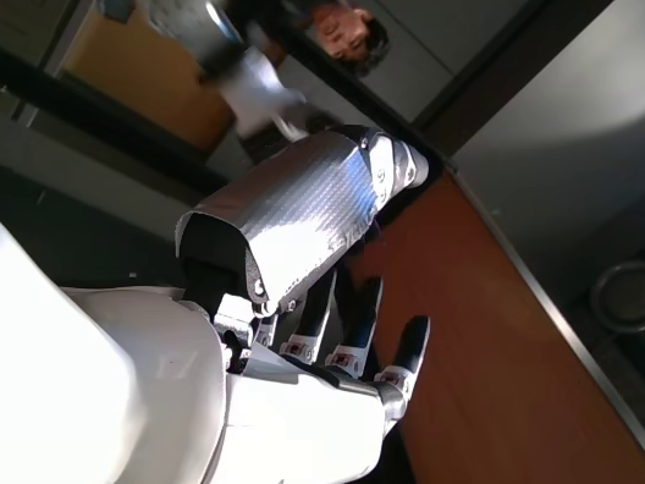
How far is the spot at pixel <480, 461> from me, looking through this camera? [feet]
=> 1.9ft.
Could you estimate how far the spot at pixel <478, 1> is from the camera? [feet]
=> 7.2ft.
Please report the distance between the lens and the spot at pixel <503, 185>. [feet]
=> 8.0ft.
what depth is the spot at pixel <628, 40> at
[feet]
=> 6.5ft.
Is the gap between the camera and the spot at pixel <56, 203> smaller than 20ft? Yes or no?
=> Yes.
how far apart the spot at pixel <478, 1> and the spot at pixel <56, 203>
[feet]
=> 7.4ft.
